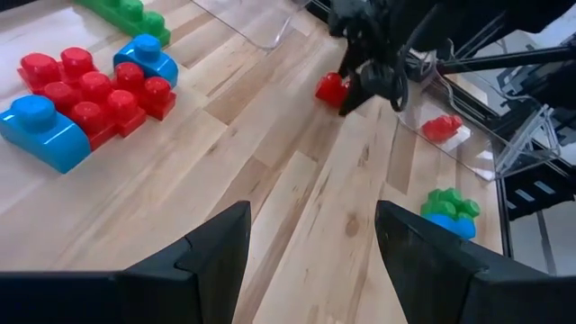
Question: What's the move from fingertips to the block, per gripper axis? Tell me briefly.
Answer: It's 5.5cm right, 1.2cm up and 36.9cm forward.

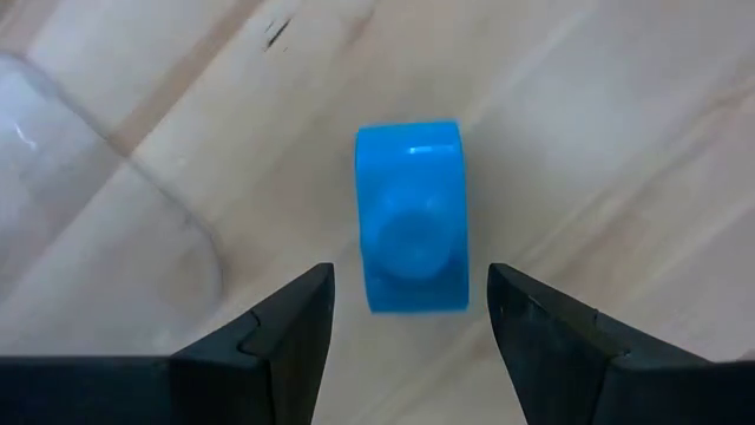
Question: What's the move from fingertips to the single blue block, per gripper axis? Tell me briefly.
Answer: It's 0.3cm left, 2.3cm up and 0.8cm back.

